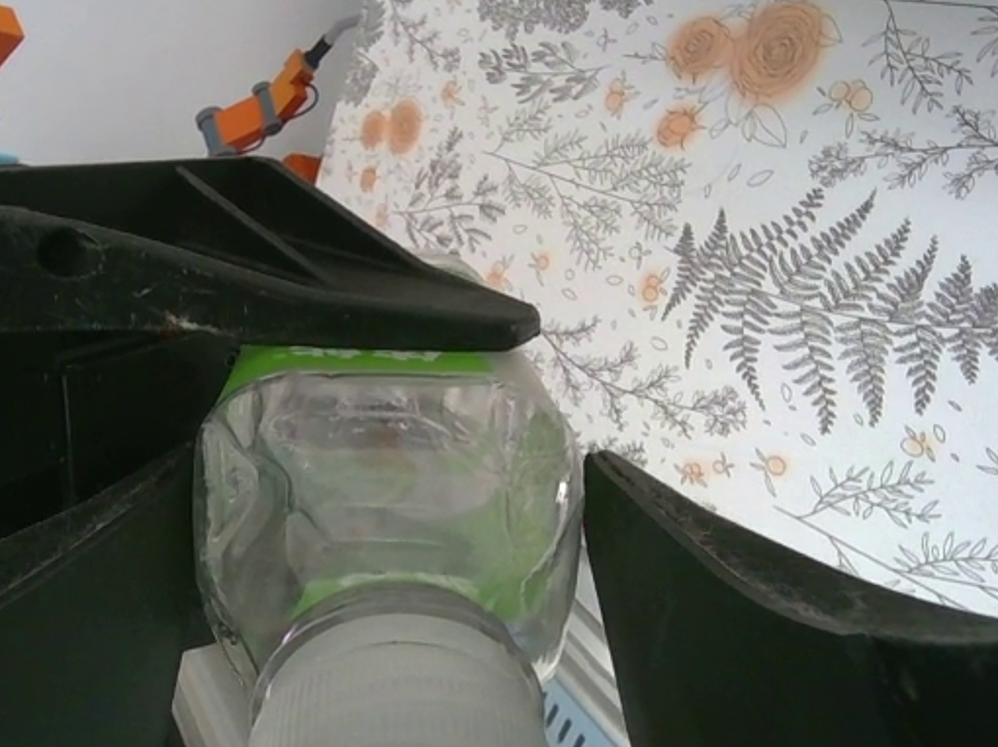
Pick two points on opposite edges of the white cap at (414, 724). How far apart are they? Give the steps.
Actual span: about 2.8 cm
Endpoints: (255, 724), (541, 724)
Span in the image = 541 - 255 = 286 px
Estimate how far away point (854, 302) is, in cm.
32.0
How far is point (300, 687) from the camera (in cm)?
7.4
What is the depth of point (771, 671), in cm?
7.3
